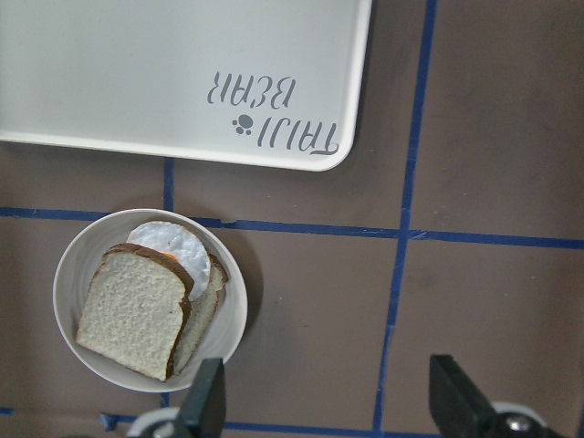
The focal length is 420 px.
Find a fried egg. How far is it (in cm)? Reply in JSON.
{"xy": [171, 239], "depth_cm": 42.1}
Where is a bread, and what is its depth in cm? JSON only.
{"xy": [137, 309], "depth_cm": 41.9}
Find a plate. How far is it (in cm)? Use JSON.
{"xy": [79, 262], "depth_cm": 43.5}
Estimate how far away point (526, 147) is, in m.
0.42
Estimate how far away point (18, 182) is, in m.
0.43
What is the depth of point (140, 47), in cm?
40.5
